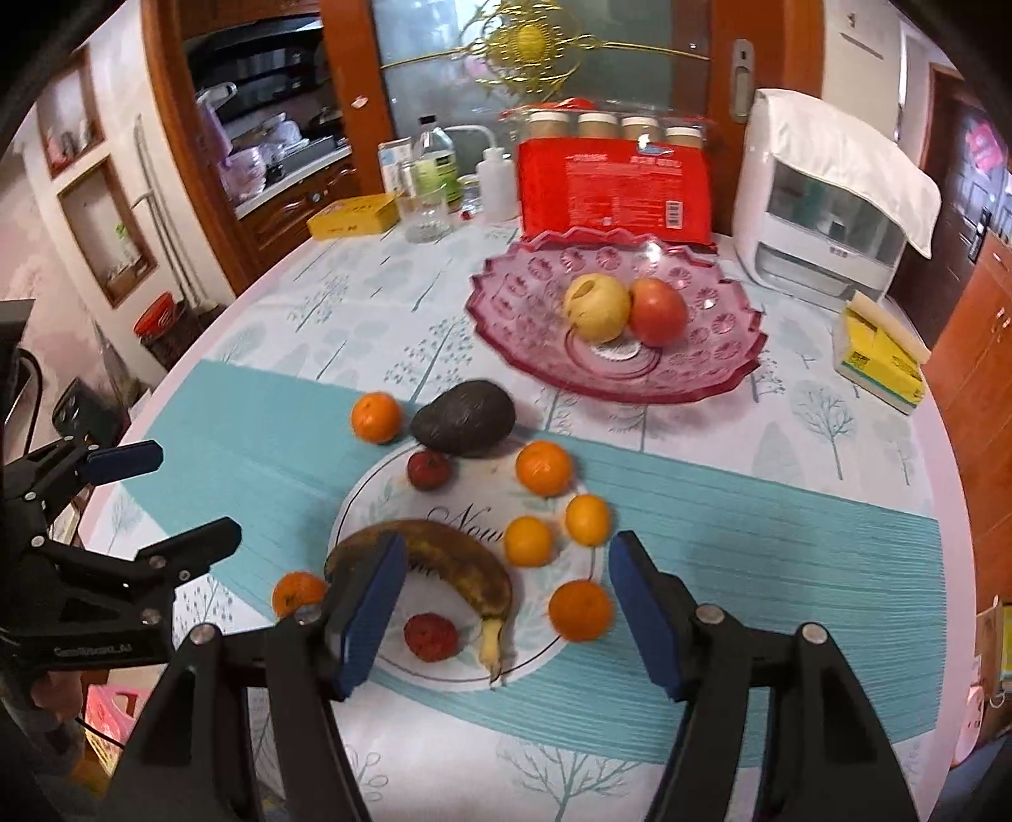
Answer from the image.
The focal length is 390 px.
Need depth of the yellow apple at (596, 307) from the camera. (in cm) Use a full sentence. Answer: The yellow apple at (596, 307) is at a depth of 32.5 centimetres.
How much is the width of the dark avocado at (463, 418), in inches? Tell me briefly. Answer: Measured across, the dark avocado at (463, 418) comes to 2.8 inches.
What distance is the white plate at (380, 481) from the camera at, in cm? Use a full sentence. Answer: Looking through the camera, the white plate at (380, 481) is about 30.1 centimetres away.
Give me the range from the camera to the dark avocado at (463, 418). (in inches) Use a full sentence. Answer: In camera coordinates, the dark avocado at (463, 418) has a depth of 10.7 inches.
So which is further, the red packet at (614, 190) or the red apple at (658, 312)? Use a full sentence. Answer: Depth comparison of the red packet at (614, 190) and the red apple at (658, 312): the farther is the red packet.
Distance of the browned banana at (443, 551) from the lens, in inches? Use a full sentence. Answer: The estimated depth of the browned banana at (443, 551) from the camera is 9.2 inches.
